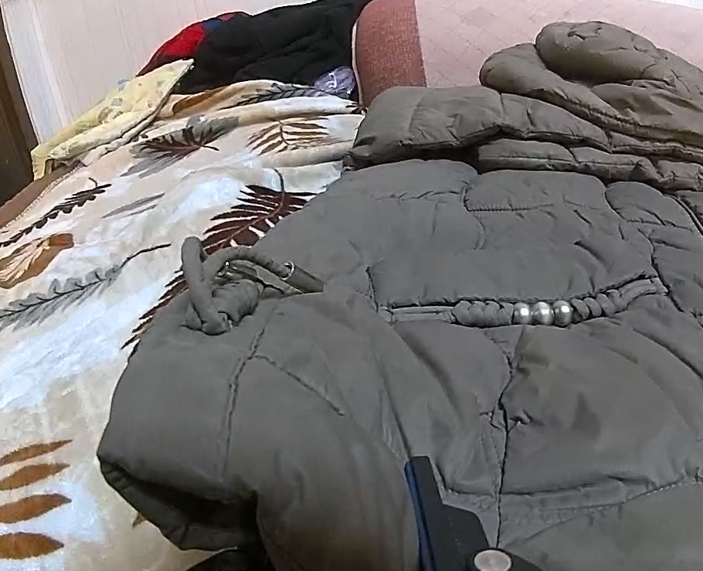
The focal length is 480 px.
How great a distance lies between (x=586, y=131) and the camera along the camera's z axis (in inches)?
12.33

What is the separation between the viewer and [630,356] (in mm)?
150

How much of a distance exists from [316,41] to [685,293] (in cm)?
73.2

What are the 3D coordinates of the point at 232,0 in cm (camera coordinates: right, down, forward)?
(-25.3, -61.8, 86.4)

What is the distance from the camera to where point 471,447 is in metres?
0.132

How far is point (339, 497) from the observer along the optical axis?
0.079 m

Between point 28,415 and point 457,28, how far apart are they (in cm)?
68.8

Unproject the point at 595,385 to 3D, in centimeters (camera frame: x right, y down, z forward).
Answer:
(8.1, 3.2, 14.1)

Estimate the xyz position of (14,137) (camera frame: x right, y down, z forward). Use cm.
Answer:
(-83.6, -40.0, 93.1)

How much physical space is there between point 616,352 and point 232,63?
797 mm

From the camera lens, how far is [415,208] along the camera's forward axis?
0.270m

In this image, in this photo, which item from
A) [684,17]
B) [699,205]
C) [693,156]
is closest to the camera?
[699,205]

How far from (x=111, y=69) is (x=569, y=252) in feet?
3.738

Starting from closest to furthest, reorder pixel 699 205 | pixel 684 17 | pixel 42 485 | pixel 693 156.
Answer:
1. pixel 42 485
2. pixel 699 205
3. pixel 693 156
4. pixel 684 17

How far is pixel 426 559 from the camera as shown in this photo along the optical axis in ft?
0.239

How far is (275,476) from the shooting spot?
0.257 ft

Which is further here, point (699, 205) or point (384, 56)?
point (384, 56)

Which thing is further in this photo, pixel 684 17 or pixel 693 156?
pixel 684 17

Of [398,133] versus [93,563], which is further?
[398,133]

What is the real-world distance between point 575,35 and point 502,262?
0.983 feet

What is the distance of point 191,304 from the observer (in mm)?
121

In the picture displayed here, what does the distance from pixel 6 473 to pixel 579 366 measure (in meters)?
0.249

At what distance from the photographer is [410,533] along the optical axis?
0.078 m
